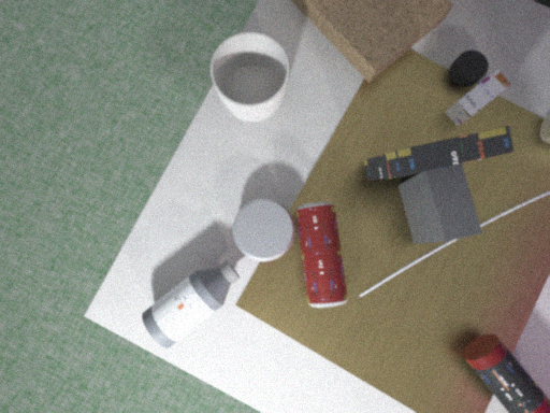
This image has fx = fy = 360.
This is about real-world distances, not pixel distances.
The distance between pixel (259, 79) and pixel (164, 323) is 36.7 centimeters.
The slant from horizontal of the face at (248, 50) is 84°.
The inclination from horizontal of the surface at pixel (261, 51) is 84°.
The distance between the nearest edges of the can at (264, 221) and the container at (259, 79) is 11.7 centimeters.
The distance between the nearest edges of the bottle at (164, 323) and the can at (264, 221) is 2.3 centimeters.
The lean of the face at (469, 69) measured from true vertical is 90°.
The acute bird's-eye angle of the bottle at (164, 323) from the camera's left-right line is 38°.
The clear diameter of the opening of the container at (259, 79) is 9.8 centimeters.
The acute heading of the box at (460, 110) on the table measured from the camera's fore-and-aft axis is 52°.
